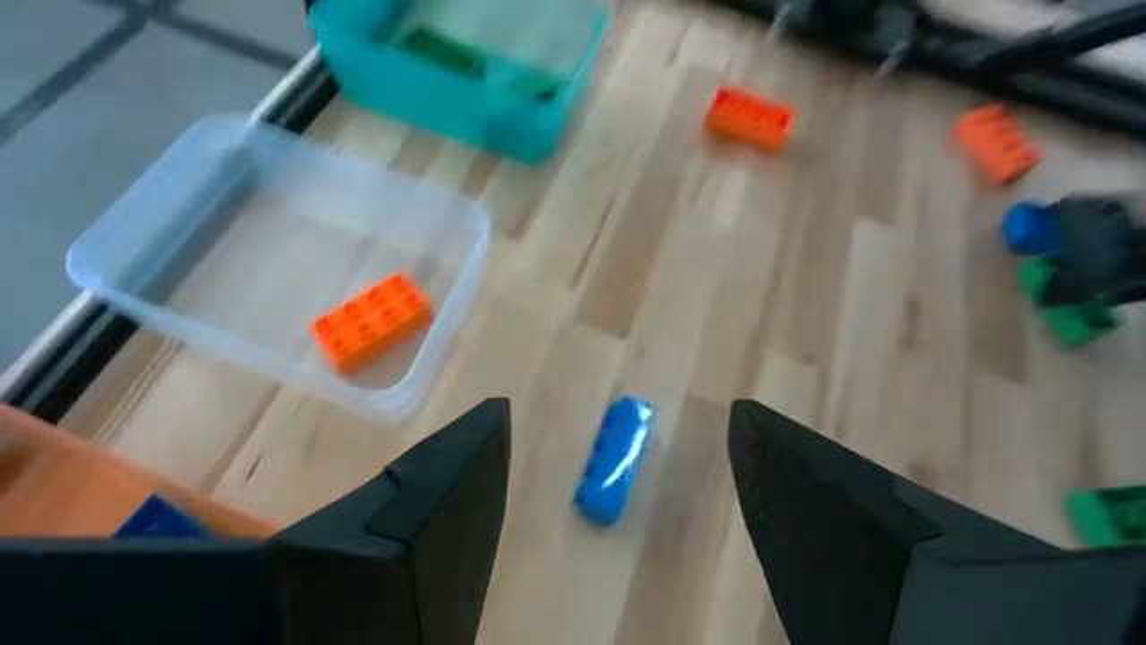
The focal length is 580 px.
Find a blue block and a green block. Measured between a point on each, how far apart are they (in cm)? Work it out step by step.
Blue block: at (627, 423), depth ≈ 31.4 cm
Green block: at (1080, 321), depth ≈ 39.6 cm
Difference in the image plane ≈ 32.6 cm
Depth difference = 39.6 − 31.4 = 8.2 cm
Total distance = √(difference in the image plane² + depth difference²) = √(32.6² + 8.2²) = 33.6 cm
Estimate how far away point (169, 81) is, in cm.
152.2
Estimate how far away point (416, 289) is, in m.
0.35
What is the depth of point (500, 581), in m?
0.30
